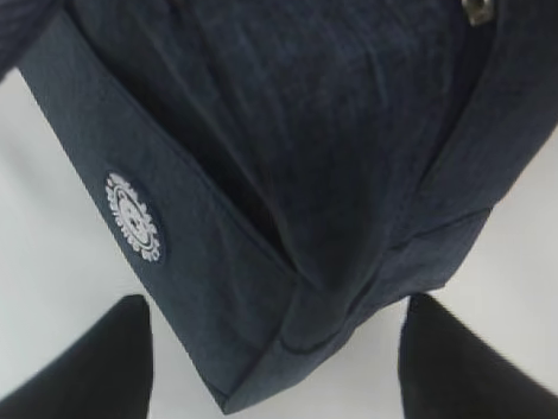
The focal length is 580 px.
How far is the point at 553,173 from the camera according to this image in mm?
326

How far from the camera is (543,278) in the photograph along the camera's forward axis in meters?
0.308

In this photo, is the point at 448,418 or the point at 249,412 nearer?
the point at 448,418

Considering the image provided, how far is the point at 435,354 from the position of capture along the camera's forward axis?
98 mm

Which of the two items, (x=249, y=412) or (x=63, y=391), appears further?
(x=249, y=412)

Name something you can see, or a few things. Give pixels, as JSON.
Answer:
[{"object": "round white logo", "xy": [135, 220]}]

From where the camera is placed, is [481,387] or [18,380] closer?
[481,387]

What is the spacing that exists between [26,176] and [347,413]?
19.9 centimetres

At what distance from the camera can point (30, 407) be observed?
7.8 cm

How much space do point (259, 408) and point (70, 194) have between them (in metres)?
0.142

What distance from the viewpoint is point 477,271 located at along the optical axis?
1.005ft

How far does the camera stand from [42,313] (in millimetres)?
282

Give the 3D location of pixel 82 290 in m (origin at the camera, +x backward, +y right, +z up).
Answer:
(-0.286, -0.096, -0.039)

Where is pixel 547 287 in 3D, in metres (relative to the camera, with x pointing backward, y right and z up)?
(-0.307, 0.137, -0.040)

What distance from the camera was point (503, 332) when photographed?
0.977 feet

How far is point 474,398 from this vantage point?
3.30 inches

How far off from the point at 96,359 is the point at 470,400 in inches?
2.18

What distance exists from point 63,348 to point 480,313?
204mm
